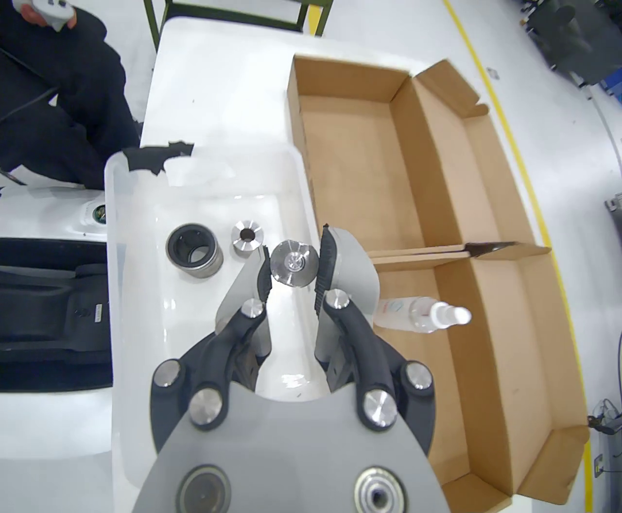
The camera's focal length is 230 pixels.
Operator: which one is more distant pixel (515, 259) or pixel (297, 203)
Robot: pixel (515, 259)
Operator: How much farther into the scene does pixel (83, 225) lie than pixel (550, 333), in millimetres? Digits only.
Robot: 108
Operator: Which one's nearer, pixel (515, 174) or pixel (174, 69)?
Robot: pixel (174, 69)
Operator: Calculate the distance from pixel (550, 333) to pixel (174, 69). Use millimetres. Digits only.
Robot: 789
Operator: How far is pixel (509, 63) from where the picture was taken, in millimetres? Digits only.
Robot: 1708
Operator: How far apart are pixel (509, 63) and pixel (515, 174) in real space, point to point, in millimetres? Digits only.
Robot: 1183
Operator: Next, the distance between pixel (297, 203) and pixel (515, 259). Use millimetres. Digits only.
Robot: 417
